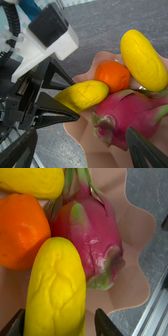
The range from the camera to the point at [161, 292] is 27.2 cm.
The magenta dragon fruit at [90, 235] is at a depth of 10.9 cm.
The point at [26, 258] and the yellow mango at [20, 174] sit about 7.5 cm from each other.
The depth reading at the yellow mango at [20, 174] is 9.4 cm.
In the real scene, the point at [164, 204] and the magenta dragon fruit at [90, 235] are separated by 30.5 cm, point to point.
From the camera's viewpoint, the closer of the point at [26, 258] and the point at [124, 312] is the point at [26, 258].
